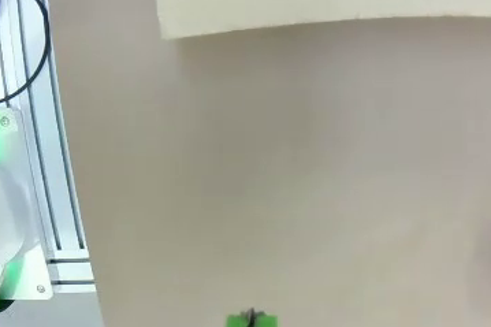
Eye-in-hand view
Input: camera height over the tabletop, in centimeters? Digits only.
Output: 36.0
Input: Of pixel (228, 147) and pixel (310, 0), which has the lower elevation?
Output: pixel (228, 147)
